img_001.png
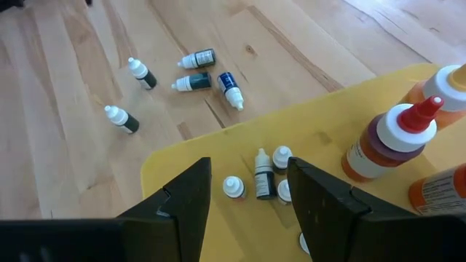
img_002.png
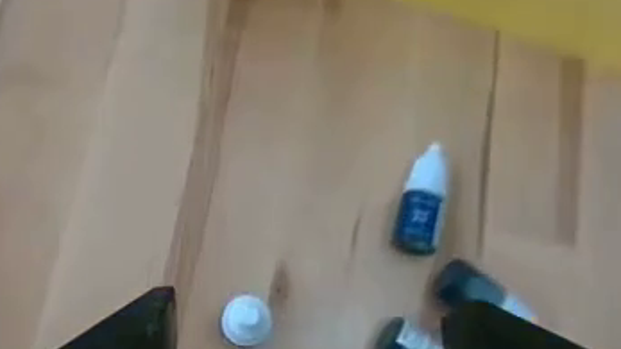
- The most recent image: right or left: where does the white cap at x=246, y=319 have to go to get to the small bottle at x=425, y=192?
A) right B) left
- A
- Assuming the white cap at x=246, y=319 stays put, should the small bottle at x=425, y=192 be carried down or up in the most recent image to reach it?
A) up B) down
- B
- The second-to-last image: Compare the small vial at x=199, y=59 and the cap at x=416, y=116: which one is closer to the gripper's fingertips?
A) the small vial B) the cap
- B
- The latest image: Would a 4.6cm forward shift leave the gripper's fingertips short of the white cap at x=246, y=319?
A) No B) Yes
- B
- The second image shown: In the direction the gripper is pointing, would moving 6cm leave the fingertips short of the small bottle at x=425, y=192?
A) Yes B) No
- A
